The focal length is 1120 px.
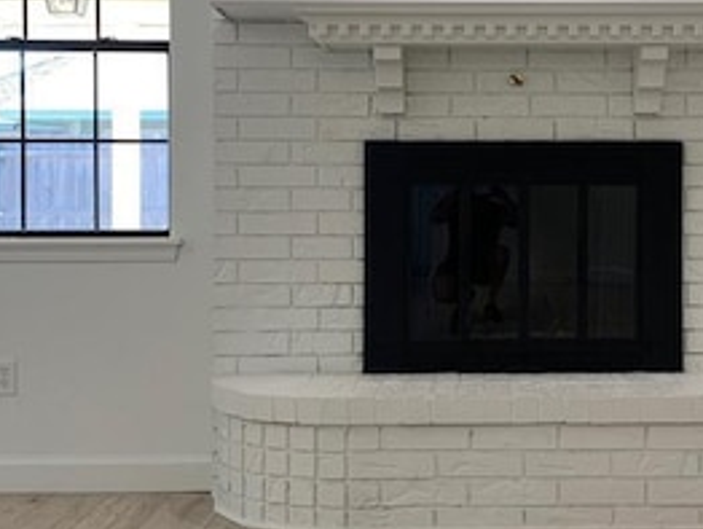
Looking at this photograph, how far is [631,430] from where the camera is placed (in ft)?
10.9

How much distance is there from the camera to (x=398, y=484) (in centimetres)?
341

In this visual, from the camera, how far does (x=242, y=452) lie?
11.8ft

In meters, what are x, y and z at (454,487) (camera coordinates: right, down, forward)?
(0.32, 0.67, 3.39)

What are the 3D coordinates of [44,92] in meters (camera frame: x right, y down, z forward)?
(-1.05, -0.60, 4.04)

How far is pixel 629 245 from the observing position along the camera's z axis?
370 cm

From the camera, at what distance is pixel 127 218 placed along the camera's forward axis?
4039 mm

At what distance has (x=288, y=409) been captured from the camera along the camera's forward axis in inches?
136

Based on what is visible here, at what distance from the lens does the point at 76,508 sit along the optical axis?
3.80 m

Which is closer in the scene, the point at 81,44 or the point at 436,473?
the point at 436,473

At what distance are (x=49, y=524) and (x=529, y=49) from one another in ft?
7.01

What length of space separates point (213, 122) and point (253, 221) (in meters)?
0.36

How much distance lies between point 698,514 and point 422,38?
5.58 feet

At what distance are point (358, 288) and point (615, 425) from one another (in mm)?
998

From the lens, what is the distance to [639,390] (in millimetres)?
3412

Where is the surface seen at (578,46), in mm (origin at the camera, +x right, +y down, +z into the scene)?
(742, -713, 3570)

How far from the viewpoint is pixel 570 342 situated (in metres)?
3.73

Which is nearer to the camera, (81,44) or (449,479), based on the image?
(449,479)

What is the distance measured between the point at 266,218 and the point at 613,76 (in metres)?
1.26

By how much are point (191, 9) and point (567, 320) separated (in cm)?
165
